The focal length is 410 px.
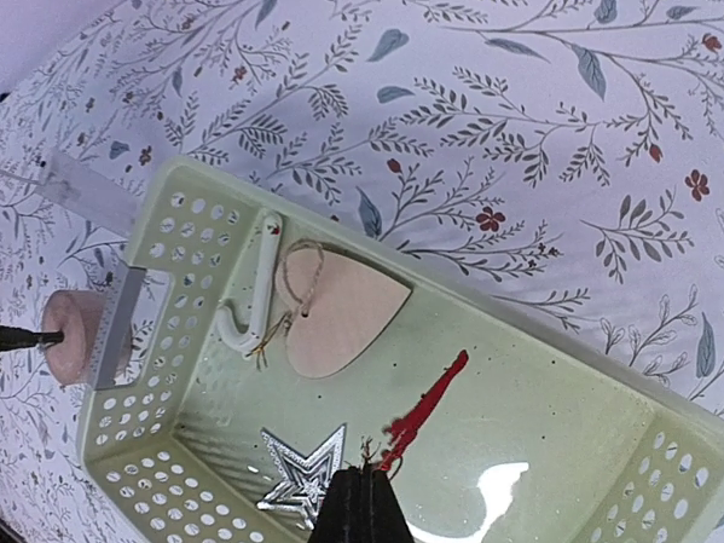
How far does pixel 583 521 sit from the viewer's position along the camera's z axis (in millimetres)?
179

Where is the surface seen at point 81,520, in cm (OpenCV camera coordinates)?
(-30.6, 27.2, 32.0)

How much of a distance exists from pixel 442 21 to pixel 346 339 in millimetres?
210

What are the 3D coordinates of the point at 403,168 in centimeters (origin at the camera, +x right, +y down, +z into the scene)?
(2.4, -5.9, 23.3)

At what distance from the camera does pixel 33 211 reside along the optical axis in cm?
37.6

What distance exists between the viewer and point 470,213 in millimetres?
218

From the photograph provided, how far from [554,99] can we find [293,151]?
165 millimetres

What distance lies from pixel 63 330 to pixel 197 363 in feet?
0.394

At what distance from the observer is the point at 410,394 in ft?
0.722

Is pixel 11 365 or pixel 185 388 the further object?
pixel 11 365

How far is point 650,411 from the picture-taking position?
0.175m

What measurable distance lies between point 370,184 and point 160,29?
28.9cm

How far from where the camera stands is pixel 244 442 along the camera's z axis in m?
0.252

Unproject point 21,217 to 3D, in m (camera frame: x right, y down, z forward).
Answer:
(-0.425, -0.069, 0.388)

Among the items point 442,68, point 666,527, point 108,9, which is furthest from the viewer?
point 108,9

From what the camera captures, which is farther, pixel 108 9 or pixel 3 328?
pixel 108 9

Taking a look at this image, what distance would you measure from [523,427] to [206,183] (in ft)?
0.708

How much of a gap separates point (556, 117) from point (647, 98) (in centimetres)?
6.1

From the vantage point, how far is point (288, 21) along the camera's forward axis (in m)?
0.271

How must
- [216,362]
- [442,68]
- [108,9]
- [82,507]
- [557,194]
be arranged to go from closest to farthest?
[557,194], [442,68], [216,362], [82,507], [108,9]

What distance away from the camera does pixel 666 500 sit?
124mm

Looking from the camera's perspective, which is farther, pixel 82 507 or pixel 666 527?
pixel 82 507

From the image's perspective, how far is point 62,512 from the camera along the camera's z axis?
1.095 feet
